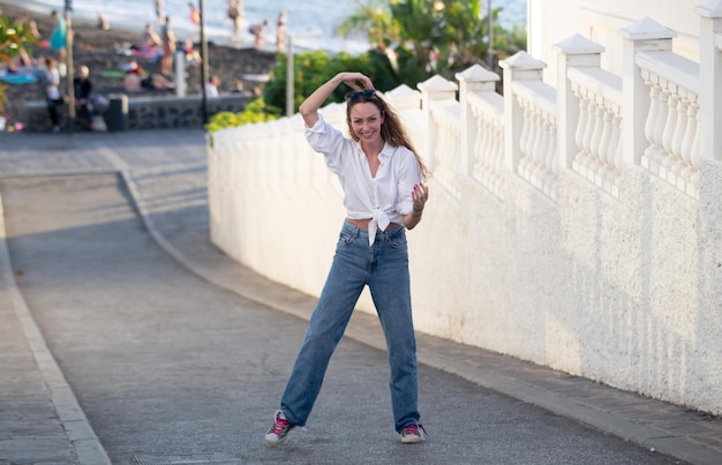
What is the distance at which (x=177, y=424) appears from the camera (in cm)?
902

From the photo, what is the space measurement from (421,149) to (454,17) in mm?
23863

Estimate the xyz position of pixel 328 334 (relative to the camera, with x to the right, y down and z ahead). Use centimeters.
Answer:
(-17, 54, 783)

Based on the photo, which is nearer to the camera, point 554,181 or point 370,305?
point 554,181

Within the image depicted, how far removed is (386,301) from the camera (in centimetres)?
781

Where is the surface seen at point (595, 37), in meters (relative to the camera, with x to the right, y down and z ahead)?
(2.41, -2.00, 15.20)

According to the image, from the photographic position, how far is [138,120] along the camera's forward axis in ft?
140

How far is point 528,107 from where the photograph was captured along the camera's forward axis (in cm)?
1102

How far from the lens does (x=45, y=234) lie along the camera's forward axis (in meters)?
27.5

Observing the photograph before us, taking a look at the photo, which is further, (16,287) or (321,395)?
(16,287)

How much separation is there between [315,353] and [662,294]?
2.29 meters

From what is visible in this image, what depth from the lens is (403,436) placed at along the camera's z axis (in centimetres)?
794

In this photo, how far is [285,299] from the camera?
19031mm

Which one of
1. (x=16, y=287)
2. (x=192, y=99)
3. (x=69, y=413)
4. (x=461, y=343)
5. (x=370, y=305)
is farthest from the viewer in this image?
(x=192, y=99)

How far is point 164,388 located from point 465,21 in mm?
27711

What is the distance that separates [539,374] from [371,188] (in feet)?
10.3

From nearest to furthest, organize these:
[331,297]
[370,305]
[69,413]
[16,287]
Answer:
[331,297], [69,413], [370,305], [16,287]

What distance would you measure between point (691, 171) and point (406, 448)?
2285 millimetres

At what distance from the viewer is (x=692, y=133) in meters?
8.40

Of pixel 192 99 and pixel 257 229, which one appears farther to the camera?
pixel 192 99

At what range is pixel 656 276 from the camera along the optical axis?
8.88 m

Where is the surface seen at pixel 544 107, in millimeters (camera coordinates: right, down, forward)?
(1321, -895, 10633)

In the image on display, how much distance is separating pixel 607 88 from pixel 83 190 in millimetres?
24297
